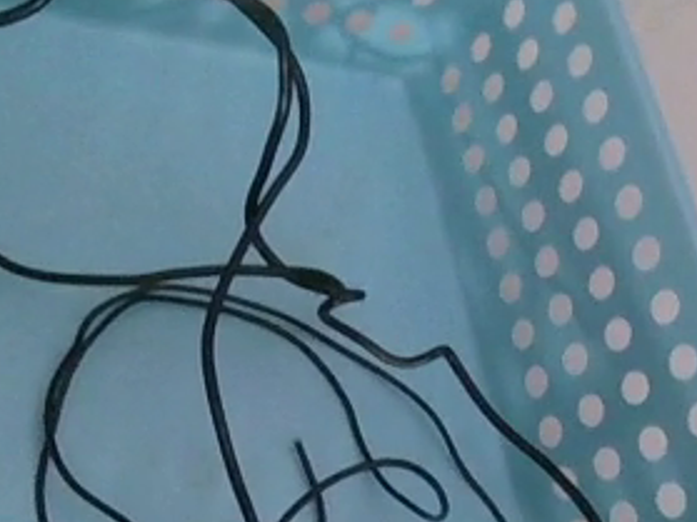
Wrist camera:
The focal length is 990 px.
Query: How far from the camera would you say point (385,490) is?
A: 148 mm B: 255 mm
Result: B
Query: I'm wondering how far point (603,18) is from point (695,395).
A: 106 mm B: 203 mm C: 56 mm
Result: A
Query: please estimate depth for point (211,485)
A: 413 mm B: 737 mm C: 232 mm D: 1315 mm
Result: C
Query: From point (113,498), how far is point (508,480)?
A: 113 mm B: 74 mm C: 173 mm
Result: A
